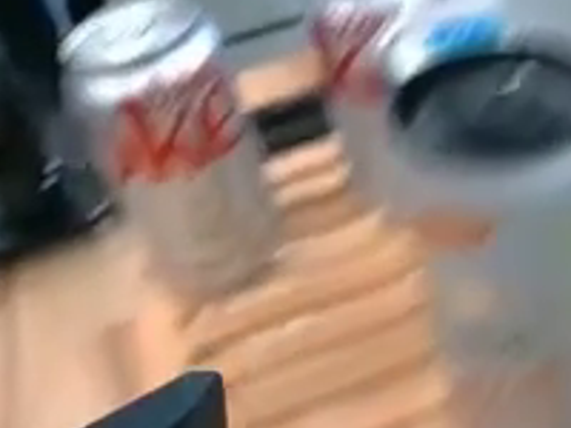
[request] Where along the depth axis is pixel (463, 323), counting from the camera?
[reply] 242 millimetres
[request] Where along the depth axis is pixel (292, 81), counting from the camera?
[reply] 929 millimetres
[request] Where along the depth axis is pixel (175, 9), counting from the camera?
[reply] 397 millimetres
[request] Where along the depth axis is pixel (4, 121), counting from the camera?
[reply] 741 millimetres
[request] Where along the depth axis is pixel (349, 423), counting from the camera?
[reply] 363 millimetres
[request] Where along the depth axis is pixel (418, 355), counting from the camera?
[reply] 380 millimetres
